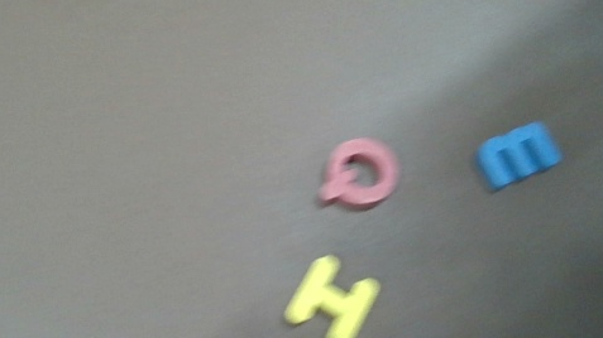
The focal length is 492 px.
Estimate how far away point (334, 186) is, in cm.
22.7
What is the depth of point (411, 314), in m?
0.221
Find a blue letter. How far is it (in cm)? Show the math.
Position in the image: (516, 154)
Endpoints: (508, 132), (527, 177)
Apparent span = sqrt((527 - 508)^2 + (177 - 132)^2) = 49 px
Real span: about 2.4 cm
Depth = focal length * real span / apparent span = 492 * 2.4 / 49 = 24.1 cm
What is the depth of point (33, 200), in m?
0.226
